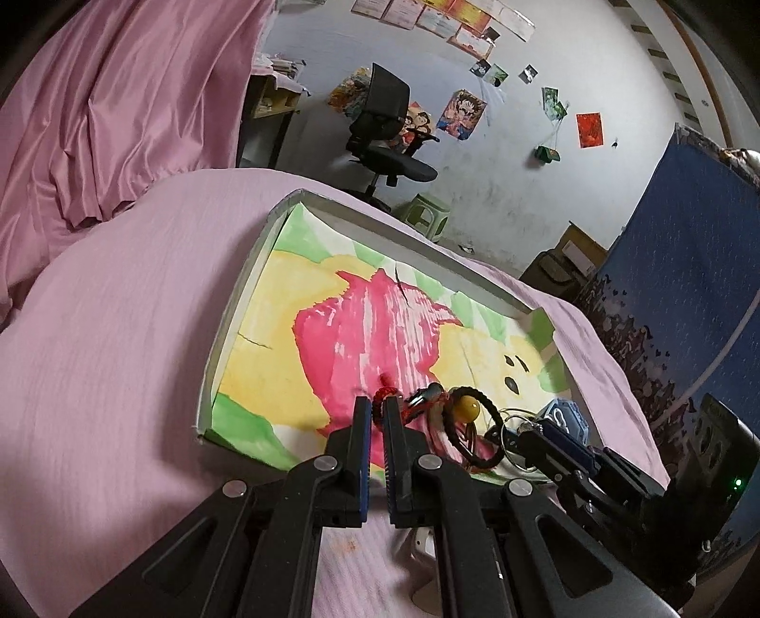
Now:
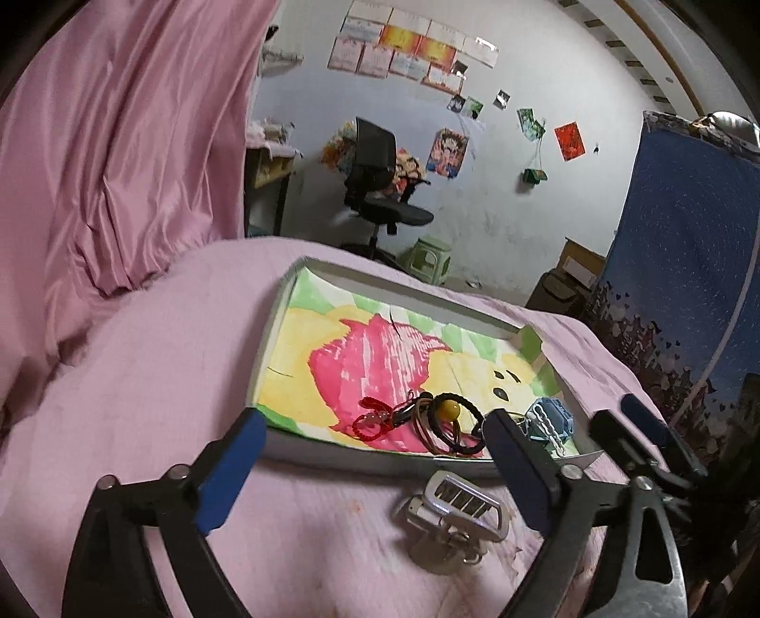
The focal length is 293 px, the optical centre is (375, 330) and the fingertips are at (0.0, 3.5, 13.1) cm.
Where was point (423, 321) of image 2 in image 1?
[432, 284]
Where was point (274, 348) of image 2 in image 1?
[249, 305]
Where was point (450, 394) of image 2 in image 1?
[468, 388]
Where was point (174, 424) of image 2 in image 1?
[103, 418]
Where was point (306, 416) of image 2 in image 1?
[285, 413]
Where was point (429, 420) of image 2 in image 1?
[444, 421]
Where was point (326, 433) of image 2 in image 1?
[311, 441]
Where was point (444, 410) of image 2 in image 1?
[461, 408]
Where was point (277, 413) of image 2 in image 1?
[244, 409]
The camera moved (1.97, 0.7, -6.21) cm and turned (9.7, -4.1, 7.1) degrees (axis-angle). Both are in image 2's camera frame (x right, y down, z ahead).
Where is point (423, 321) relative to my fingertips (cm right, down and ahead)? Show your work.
Match in image 1: (432, 284)
Lens distortion: small
Corrected for the turn = (432, 284) rotated by (-9.7, 4.1, -7.1) degrees = (450, 326)
Parallax in x = 450 − 423 = 27 px
Pixels from centre = 450 − 375 = 75 px
Depth = (focal length × move right − pixels from centre × move ahead) ÷ parallax = (293 × 1.97 − 75 × (-6.21)) ÷ 27 = (577.21 − (-465.75)) ÷ 27 = 1042.96 ÷ 27 = 38.6 cm
Right of the camera ≈ 6.5 cm
Down from the camera ≈ -1.3 cm
From the fingertips = (right, down, depth) − fingertips = (6.5, -1.3, 38.6) − (0.0, 3.5, 13.1) = (6.5, -4.8, 25.5) cm
Between the fingers? no
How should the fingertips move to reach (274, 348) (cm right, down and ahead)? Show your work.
Match in image 1: (249, 305)
Lens distortion: too large to triangulate
Estimated depth ≈ 23.2 cm
Right of the camera ≈ -8.3 cm
Down from the camera ≈ 1.5 cm
From the fingertips = (right, down, depth) − fingertips = (-8.3, 1.5, 23.2) − (0.0, 3.5, 13.1) = (-8.3, -2.0, 10.1) cm
Between the fingers? no
